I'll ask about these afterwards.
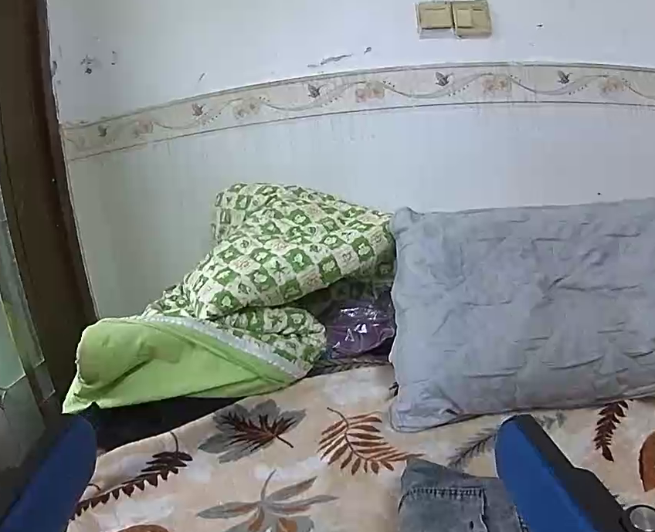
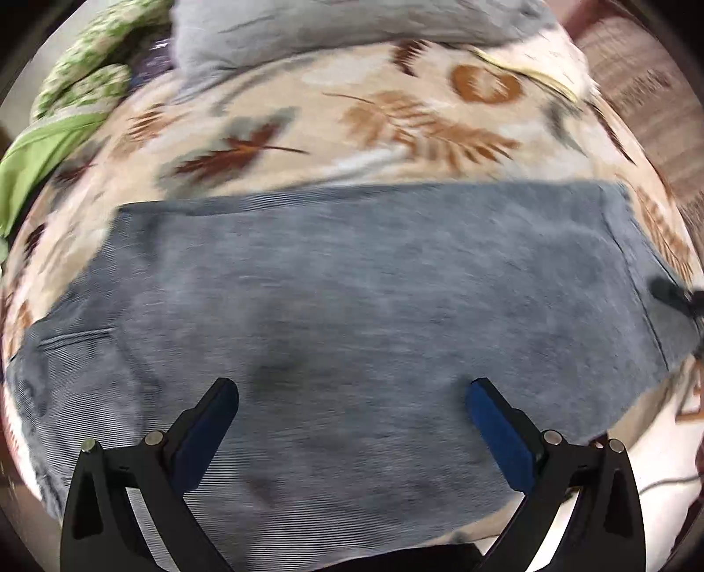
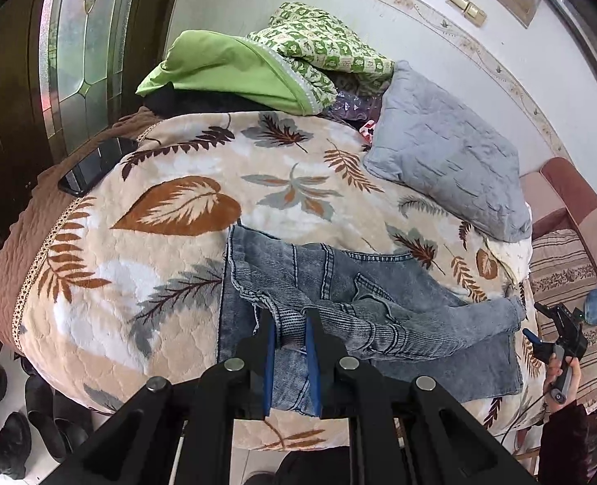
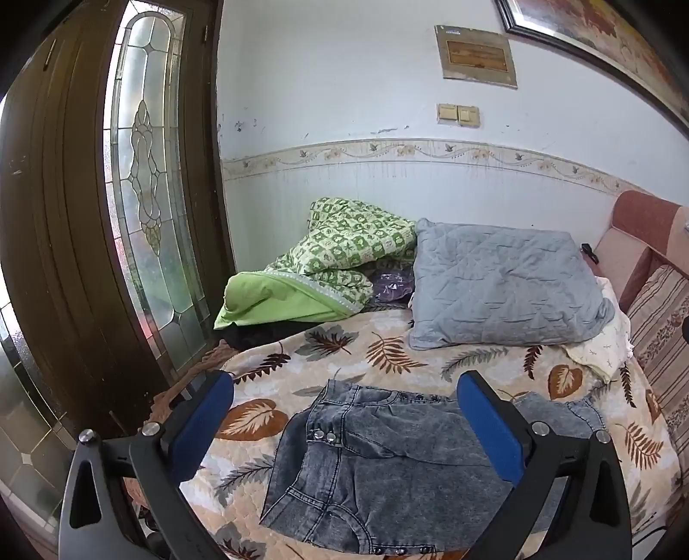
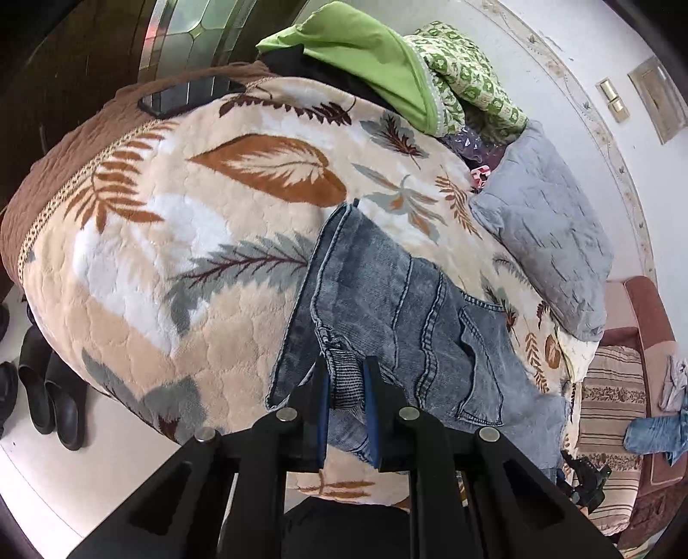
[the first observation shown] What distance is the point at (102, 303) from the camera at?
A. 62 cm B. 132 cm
B
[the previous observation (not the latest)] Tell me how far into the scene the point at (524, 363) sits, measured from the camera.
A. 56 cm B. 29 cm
A
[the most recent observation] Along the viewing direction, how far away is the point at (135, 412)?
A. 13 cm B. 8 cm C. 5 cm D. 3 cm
A
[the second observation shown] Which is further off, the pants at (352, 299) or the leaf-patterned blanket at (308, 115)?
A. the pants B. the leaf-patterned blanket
B
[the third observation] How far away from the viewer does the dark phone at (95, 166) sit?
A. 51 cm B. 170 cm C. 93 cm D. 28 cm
D
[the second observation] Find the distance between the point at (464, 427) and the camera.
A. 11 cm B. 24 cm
A
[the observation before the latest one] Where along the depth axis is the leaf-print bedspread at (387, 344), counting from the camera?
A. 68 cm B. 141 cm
A
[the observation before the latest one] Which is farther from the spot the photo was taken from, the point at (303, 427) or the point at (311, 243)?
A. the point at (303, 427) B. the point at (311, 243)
B
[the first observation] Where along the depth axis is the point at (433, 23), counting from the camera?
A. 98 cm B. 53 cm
A
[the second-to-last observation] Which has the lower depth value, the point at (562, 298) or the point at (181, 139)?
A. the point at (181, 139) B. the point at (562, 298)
B
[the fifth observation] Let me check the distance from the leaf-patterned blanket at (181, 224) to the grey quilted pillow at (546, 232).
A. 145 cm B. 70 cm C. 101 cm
B
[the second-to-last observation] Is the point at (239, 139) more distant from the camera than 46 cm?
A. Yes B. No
A
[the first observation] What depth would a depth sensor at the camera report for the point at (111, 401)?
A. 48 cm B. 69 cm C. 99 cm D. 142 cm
B
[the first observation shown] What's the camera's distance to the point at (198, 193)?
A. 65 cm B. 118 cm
B
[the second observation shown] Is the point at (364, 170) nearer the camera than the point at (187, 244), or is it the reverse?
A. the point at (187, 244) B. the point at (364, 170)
A
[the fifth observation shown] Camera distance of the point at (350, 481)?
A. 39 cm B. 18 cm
B
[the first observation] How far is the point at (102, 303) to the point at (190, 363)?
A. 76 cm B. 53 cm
A
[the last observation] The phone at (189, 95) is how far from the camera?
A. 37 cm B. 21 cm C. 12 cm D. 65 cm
B
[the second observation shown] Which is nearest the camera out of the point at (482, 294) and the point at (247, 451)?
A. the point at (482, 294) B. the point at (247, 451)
B
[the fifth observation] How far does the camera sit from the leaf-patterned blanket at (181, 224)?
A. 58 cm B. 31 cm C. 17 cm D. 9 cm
C
